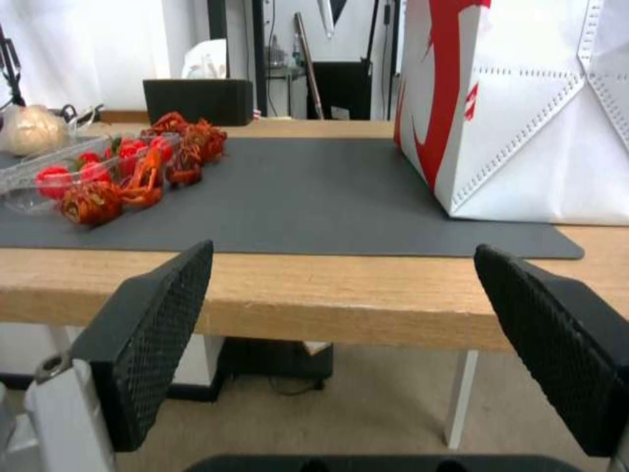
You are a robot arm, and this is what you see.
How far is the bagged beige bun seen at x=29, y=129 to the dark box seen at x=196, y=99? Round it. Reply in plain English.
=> Close to 0.31 m.
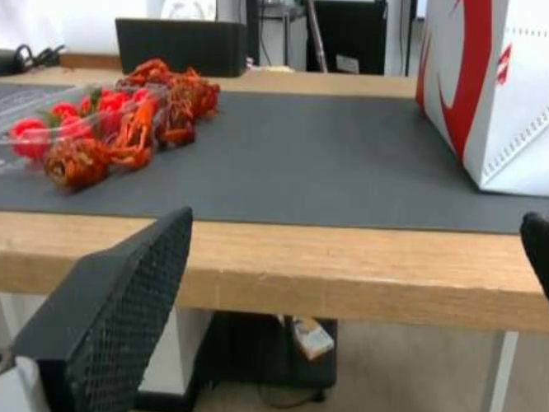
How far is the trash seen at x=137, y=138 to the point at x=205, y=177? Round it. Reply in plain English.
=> Close to 0.08 m.
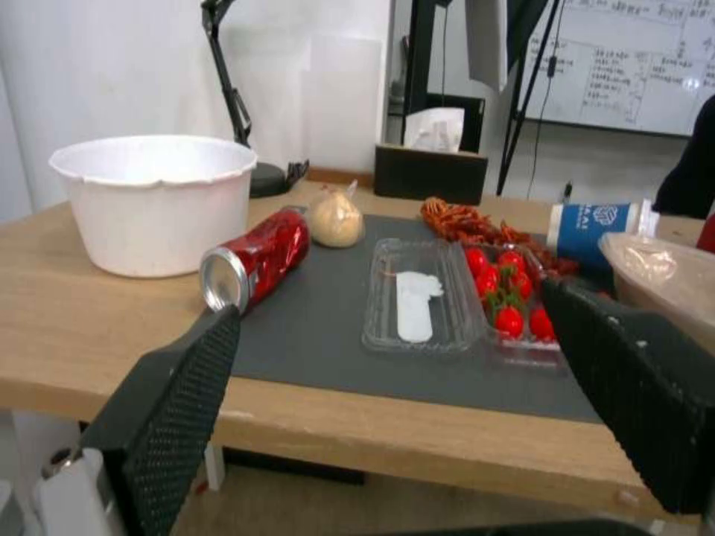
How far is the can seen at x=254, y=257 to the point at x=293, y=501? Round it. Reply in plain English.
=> Close to 0.95 m.
